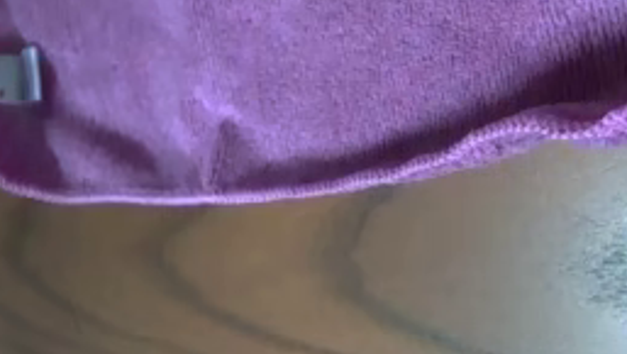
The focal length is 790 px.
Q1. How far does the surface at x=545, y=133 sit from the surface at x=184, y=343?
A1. About 19.4 centimeters.

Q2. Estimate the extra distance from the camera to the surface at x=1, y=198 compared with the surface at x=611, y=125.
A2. About 22.9 centimeters.

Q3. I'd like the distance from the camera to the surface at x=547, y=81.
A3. About 18.1 centimeters.

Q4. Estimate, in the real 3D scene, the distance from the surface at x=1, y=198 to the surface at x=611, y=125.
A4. About 30.7 centimeters.

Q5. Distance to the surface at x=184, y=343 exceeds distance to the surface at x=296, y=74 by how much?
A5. About 8.4 centimeters.

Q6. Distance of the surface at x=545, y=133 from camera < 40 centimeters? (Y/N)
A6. Y.

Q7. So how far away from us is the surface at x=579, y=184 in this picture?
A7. About 18.6 centimeters.

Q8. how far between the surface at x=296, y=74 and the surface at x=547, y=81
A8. About 8.3 centimeters.

